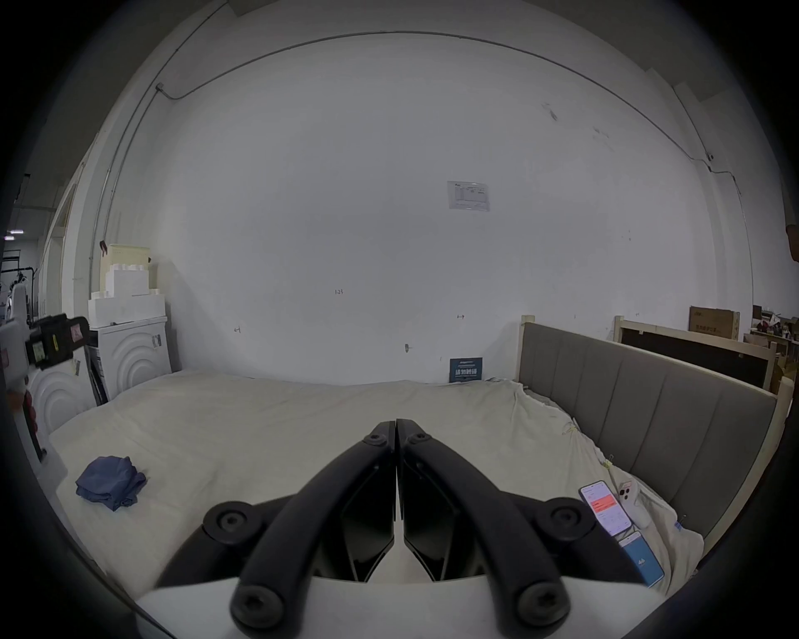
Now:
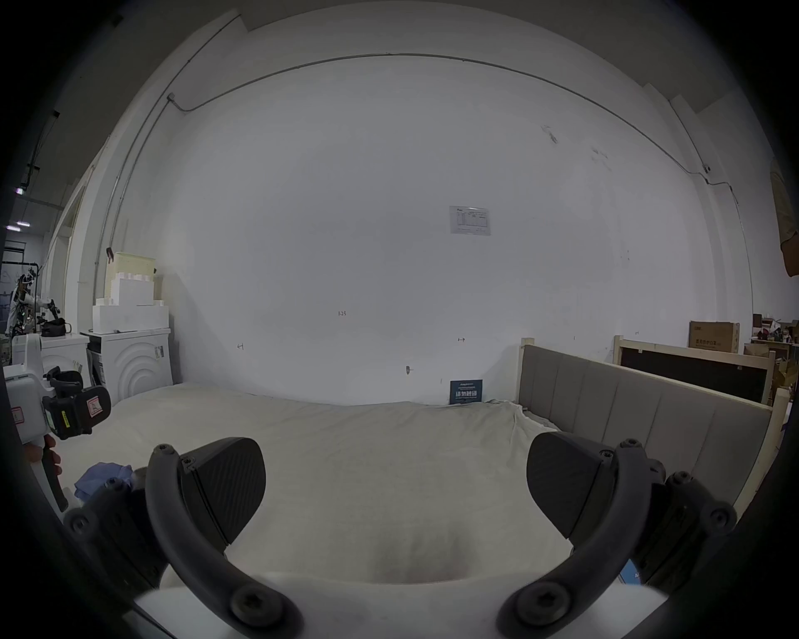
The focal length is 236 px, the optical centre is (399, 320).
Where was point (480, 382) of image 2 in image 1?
[479, 360]
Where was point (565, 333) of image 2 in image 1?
[566, 312]
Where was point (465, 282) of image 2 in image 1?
[463, 258]
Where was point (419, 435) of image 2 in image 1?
[419, 413]
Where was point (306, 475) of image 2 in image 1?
[305, 457]
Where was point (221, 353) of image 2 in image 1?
[218, 338]
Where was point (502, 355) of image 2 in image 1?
[502, 332]
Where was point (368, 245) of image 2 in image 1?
[364, 221]
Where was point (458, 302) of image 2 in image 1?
[457, 278]
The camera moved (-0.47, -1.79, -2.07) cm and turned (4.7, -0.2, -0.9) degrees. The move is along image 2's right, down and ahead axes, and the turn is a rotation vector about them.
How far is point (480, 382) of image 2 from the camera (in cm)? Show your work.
Same point in image 1: (479, 360)
Lens distortion: small
With the camera's turn undone = (479, 360) rotated by (-4.7, 0.2, 0.9) degrees = (481, 382)
Parallax in x = 481 - 480 = 1 px, too small to triangulate
Depth by eye ≈ 118.6 cm
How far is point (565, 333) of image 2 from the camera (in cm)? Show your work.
Same point in image 1: (566, 312)
Lens distortion: too large to triangulate
Depth by eye ≈ 117.9 cm
